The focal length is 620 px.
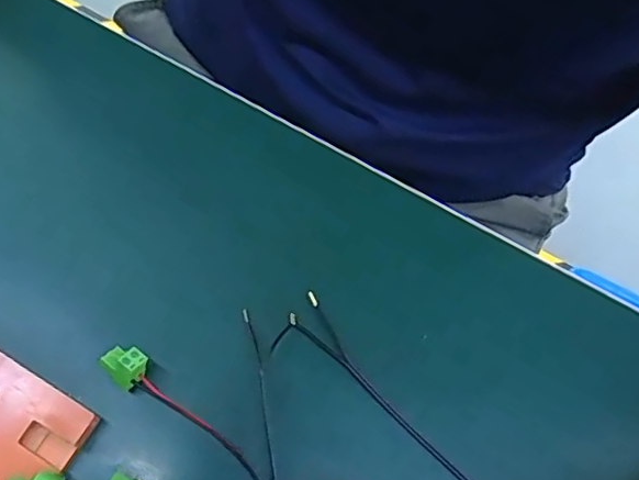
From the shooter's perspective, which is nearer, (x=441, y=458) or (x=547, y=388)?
(x=441, y=458)

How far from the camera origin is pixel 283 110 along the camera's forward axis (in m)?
0.429

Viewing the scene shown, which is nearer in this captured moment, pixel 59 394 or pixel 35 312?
pixel 59 394

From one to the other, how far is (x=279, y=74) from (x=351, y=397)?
8.80 inches

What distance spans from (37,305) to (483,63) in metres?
0.256

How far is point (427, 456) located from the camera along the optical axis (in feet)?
0.860

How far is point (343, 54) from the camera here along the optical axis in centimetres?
37.6

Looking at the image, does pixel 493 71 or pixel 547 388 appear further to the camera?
pixel 493 71

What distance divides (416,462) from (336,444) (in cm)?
3.4

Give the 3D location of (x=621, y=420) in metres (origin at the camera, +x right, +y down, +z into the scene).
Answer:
(0.134, 0.082, 0.288)

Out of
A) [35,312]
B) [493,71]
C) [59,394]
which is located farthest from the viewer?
[493,71]

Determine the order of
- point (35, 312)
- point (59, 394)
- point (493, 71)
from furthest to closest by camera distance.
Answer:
point (493, 71) → point (35, 312) → point (59, 394)

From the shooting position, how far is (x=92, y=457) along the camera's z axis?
254 millimetres

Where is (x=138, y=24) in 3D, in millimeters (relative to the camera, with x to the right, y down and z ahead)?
(-144, -169, 500)

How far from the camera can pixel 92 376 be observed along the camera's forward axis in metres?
0.267

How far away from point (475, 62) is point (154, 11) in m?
0.276

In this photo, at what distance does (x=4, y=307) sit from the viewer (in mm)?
276

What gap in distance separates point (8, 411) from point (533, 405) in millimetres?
232

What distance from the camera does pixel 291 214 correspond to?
0.325 meters

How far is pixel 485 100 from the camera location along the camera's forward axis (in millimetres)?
374

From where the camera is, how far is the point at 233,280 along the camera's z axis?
0.294 metres

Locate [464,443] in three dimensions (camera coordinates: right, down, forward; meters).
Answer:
(0.062, 0.088, 0.268)

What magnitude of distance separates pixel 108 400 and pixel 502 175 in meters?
0.302
